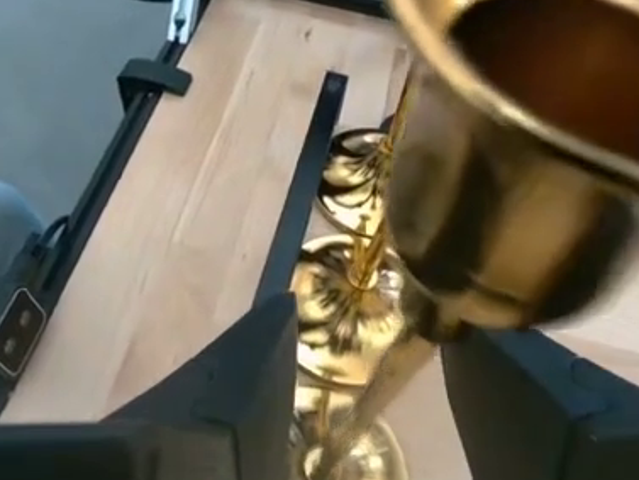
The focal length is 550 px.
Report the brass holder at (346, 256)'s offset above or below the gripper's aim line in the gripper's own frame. down by 42 mm
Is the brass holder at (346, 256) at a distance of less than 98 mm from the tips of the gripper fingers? no
